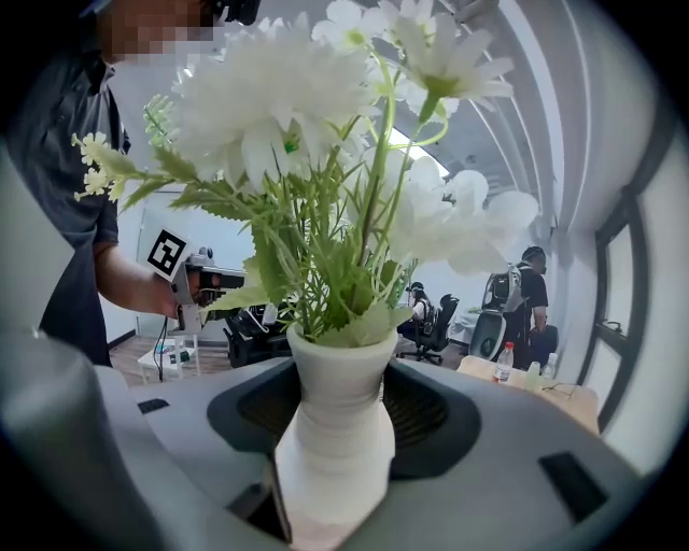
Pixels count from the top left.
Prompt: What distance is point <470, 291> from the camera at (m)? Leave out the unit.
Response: 2.50

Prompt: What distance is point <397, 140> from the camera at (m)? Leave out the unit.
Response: 1.48

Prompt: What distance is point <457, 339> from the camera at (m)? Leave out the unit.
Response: 2.63

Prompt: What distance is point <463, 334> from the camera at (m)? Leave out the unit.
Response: 2.56

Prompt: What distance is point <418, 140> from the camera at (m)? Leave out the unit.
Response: 1.91

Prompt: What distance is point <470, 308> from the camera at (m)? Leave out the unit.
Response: 2.37

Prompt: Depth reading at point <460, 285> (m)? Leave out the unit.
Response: 2.69

